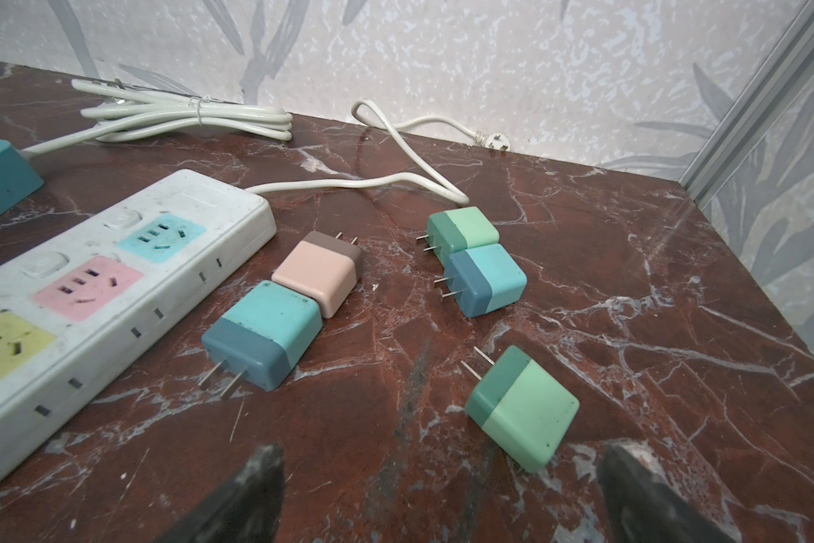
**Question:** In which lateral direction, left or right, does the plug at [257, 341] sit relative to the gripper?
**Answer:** left

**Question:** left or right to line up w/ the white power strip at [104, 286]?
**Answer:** left

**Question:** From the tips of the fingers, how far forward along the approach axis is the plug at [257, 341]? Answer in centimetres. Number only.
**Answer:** 7.1

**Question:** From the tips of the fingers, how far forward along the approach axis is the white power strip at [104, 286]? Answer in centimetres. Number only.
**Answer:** 8.7

